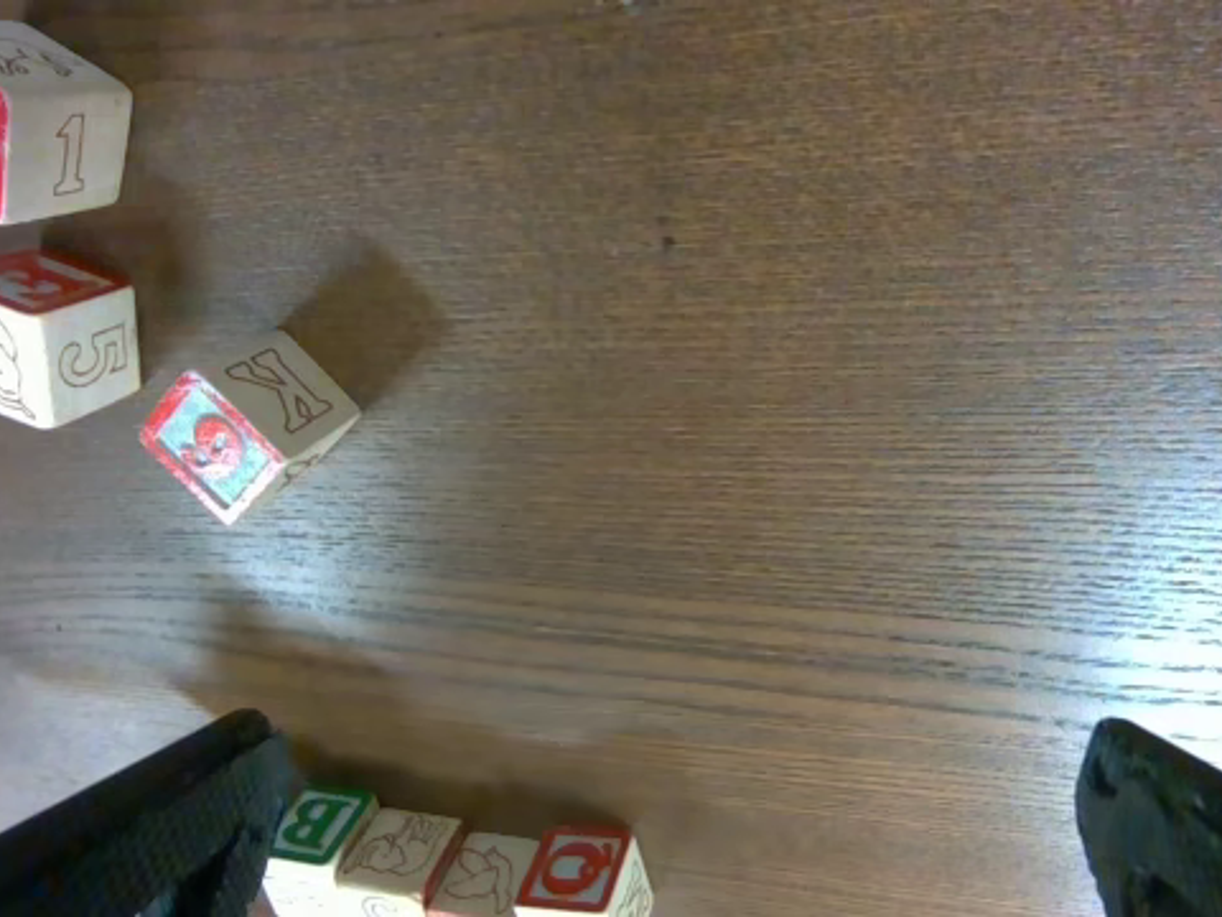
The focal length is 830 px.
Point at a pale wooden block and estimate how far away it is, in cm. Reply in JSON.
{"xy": [31, 314], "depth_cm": 18.4}
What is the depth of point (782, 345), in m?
0.177
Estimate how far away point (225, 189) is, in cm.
19.3
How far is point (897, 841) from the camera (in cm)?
23.2
